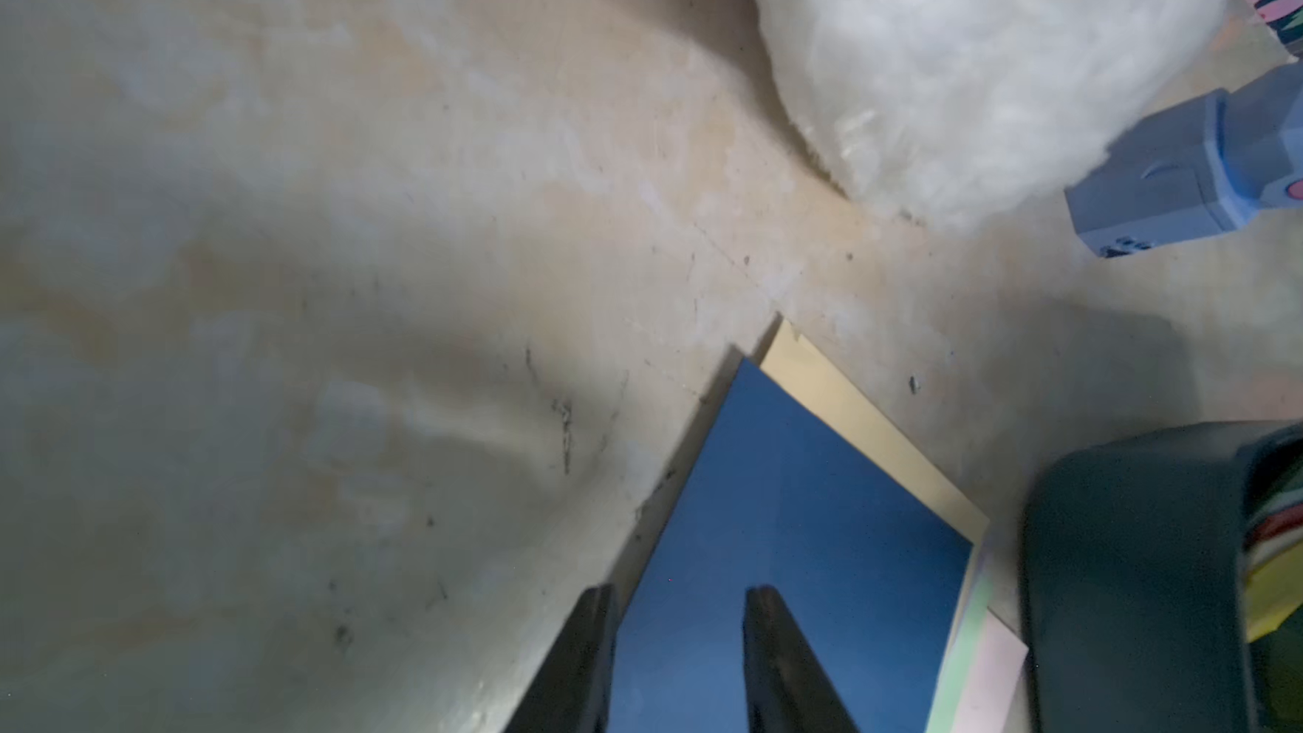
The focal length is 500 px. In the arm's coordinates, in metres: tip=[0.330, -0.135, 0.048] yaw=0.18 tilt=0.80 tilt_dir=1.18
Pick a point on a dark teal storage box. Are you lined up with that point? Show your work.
Dark teal storage box: at (1130, 575)
Going straight down, the gripper lands at: (622, 567)
Offset right in the image ≈ 0.168 m
Offset up in the image ≈ -0.014 m
Image right, in the arm's axes = (cos(yaw), sin(yaw)) = (cos(0.18), sin(0.18)) = (0.984, 0.179)
Image up, in the arm's axes = (-sin(yaw), cos(yaw)) = (-0.179, 0.984)
Move = offset right * image right + offset up * image up = 0.168 * (0.984, 0.179) + (-0.014) * (-0.179, 0.984) = (0.168, 0.016) m
Target = tip + move = (0.330, -0.135) + (0.168, 0.016) = (0.498, -0.119) m
Distance to move = sqrt(0.168^2 + 0.016^2) = 0.169 m
Lined up (within 0.02 m)? 0.169 >= 0.02, so no
